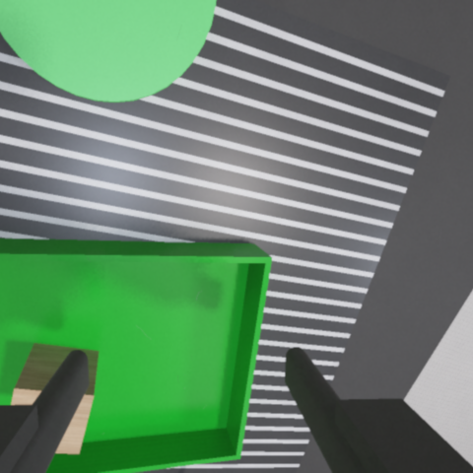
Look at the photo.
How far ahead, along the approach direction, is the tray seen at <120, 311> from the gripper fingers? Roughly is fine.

The tray seen at <120, 311>: 4 centimeters.

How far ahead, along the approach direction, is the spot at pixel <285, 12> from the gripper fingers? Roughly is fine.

The spot at pixel <285, 12>: 4 centimeters.

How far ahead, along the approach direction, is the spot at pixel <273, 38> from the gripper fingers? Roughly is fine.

The spot at pixel <273, 38>: 4 centimeters.

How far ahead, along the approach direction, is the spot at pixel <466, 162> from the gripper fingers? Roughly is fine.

The spot at pixel <466, 162>: 7 centimeters.

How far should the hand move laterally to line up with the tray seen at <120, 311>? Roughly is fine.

Maybe 4 centimeters to the left.

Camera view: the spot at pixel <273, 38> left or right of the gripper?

Right, judging by the image.

